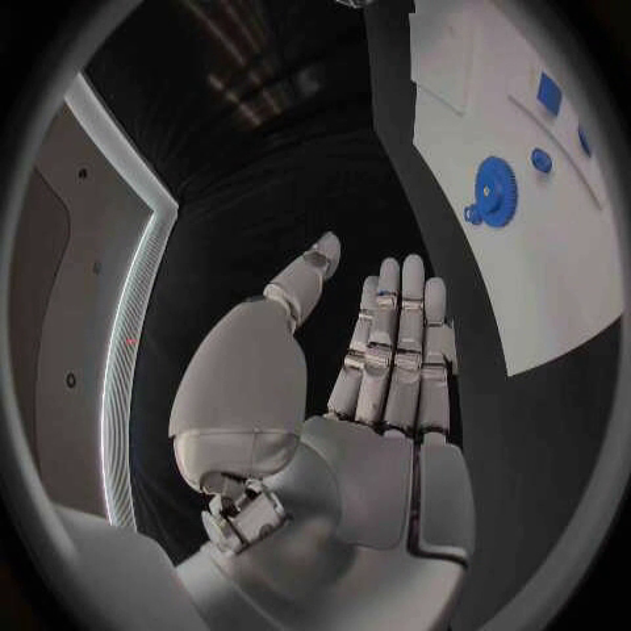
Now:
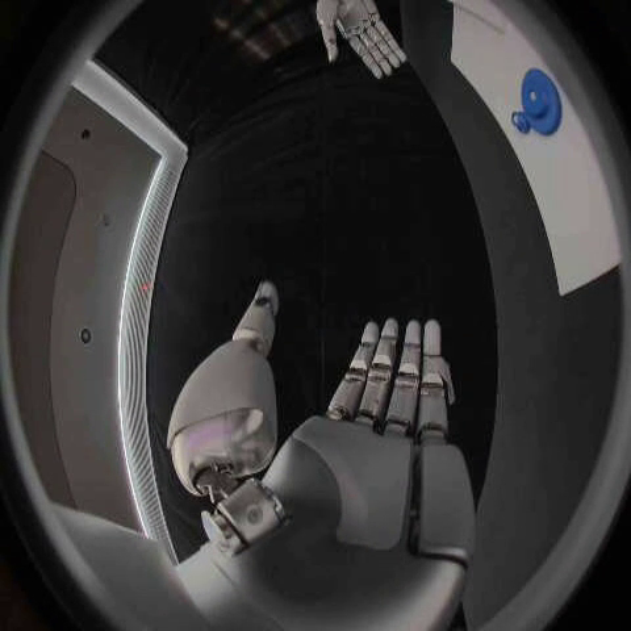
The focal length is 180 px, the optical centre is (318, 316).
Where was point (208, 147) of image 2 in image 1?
[198, 208]
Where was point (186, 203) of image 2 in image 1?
[173, 266]
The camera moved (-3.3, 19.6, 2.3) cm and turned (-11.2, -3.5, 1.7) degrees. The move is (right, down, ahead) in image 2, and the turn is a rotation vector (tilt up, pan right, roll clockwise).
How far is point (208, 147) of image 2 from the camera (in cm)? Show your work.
Same point in image 1: (198, 208)
Lens distortion: too large to triangulate
Estimated depth ≈ 102.3 cm
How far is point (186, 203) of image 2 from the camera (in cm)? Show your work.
Same point in image 1: (173, 266)
Lens distortion: too large to triangulate
Estimated depth ≈ 99.6 cm
